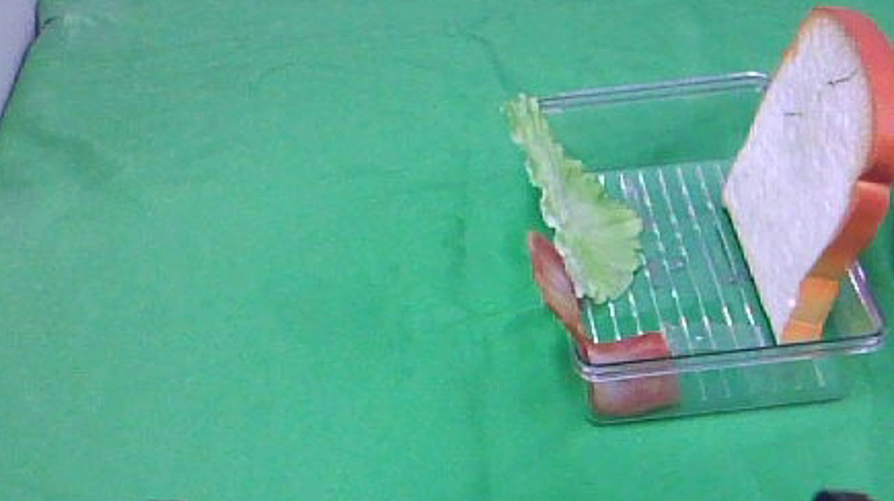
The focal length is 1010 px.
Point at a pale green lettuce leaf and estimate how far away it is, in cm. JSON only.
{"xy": [597, 228], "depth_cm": 53.7}
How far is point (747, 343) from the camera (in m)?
0.488
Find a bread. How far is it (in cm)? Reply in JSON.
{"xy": [808, 187], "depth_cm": 45.4}
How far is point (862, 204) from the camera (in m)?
0.419
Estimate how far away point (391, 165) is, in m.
0.593
